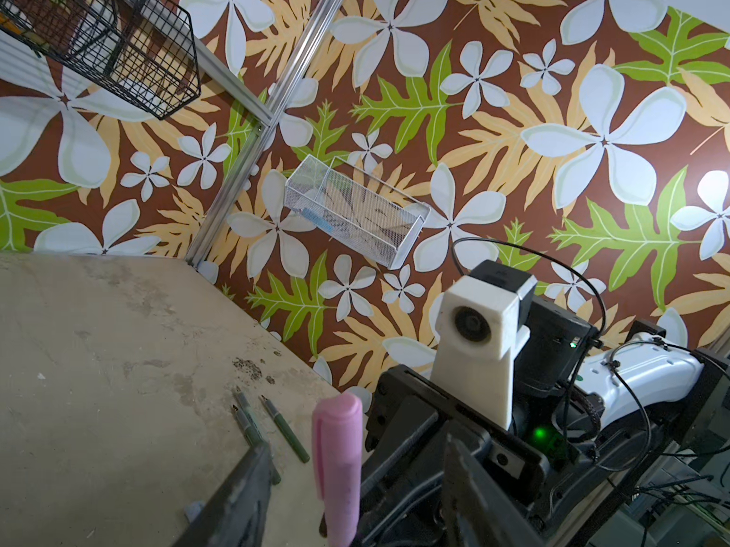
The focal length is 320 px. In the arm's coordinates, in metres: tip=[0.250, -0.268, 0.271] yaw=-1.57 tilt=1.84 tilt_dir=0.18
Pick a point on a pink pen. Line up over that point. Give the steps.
Pink pen: at (338, 412)
Going straight down, the gripper lands: below the picture
Offset right in the picture ≈ -0.011 m
Offset up in the picture ≈ 0.005 m
Picture right, in the arm's axes = (cos(yaw), sin(yaw)) = (cos(-1.57), sin(-1.57)) = (0.001, -1.000)
Picture up, in the arm's axes = (-sin(yaw), cos(yaw)) = (1.000, 0.001)
Move = offset right × picture right + offset up × picture up = -0.011 × (0.001, -1.000) + 0.005 × (1.000, 0.001) = (0.005, 0.011) m
Target = tip + move = (0.250, -0.268) + (0.005, 0.011) = (0.255, -0.257) m
Length of the move = √(0.005² + 0.011²) = 0.012 m
Lined up before moving (within 0.02 m)? 0.012 < 0.02, so yes
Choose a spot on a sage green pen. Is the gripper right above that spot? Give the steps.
Sage green pen: at (288, 431)
Going straight down, the gripper lands: below the picture
Offset right in the picture ≈ 0.031 m
Offset up in the picture ≈ 0.362 m
Picture right, in the arm's axes = (cos(yaw), sin(yaw)) = (cos(-1.57), sin(-1.57)) = (0.001, -1.000)
Picture up, in the arm's axes = (-sin(yaw), cos(yaw)) = (1.000, 0.001)
Move = offset right × picture right + offset up × picture up = 0.031 × (0.001, -1.000) + 0.362 × (1.000, 0.001) = (0.362, -0.031) m
Target = tip + move = (0.250, -0.268) + (0.362, -0.031) = (0.612, -0.299) m
Length of the move = √(0.362² + (-0.031)²) = 0.363 m
Lined up (within 0.02 m)? 0.363 ≥ 0.02, so no
